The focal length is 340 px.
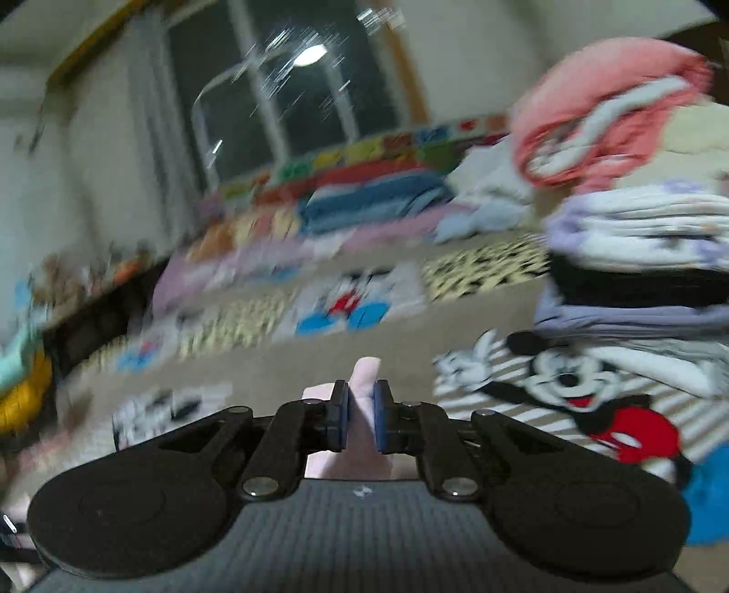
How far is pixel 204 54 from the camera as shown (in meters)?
1.345

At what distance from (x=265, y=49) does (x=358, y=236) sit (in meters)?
1.220

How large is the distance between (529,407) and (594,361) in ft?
0.336

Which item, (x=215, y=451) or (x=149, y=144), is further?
(x=149, y=144)

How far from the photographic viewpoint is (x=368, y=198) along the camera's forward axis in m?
1.157

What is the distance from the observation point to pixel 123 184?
1585mm

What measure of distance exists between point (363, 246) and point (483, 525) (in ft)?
3.586

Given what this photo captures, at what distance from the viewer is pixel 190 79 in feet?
4.575

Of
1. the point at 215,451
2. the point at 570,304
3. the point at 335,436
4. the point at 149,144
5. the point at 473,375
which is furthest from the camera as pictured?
the point at 149,144

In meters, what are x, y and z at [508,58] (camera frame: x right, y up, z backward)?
(0.733, 1.230, -1.213)

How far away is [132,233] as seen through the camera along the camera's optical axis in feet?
5.618

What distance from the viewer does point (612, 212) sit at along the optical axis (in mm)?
246

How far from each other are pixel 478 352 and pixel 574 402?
0.482 ft

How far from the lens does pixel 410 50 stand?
1.270 m

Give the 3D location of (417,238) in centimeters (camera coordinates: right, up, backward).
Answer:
(18.2, 22.1, -105.4)

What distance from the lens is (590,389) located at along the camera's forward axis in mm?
271

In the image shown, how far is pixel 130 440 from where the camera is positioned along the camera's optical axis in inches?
16.01

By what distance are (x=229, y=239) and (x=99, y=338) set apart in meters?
1.282

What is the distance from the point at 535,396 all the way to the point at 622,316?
0.393ft

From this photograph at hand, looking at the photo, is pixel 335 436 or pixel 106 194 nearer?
pixel 335 436

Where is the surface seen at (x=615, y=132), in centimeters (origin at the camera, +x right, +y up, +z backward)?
(51.5, 35.5, -46.9)

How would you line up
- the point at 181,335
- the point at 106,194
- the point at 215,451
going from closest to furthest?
1. the point at 215,451
2. the point at 181,335
3. the point at 106,194
